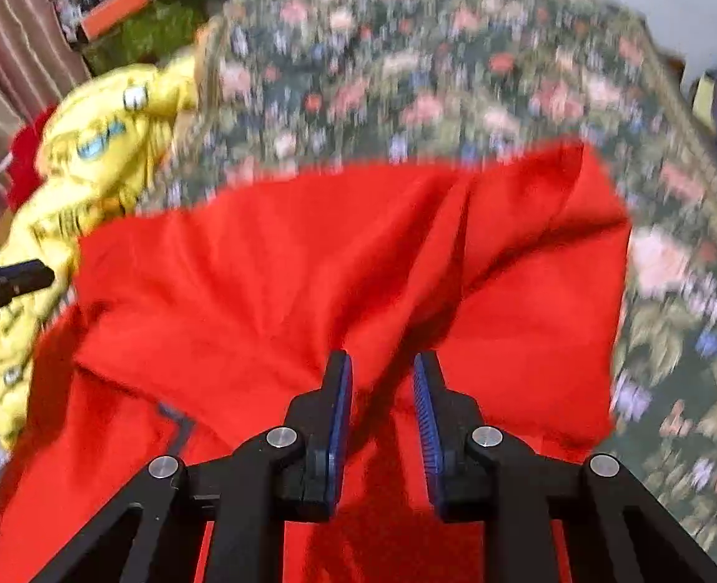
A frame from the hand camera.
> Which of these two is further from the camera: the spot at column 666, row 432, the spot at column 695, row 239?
the spot at column 695, row 239
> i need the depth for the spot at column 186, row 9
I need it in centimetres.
118.6 cm
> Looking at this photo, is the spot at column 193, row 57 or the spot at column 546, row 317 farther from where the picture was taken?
the spot at column 193, row 57
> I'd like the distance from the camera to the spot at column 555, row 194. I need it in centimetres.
20.1 cm
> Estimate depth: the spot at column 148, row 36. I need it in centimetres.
109.1 cm
